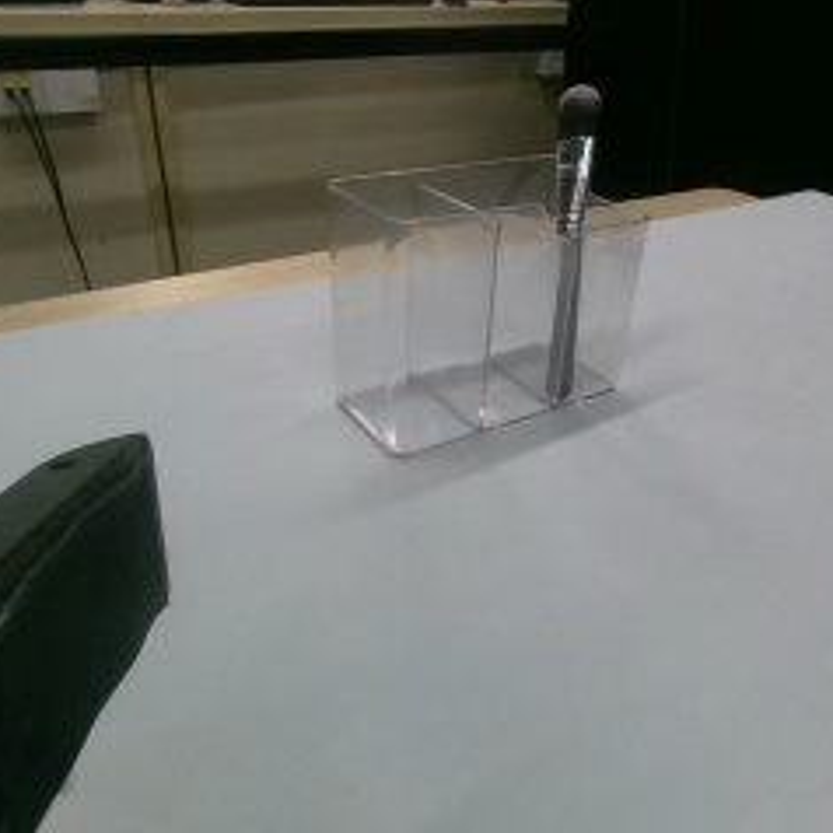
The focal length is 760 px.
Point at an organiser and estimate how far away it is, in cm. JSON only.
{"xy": [484, 299], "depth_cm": 29.5}
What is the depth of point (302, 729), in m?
0.205
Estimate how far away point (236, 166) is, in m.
1.501
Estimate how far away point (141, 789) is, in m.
0.190
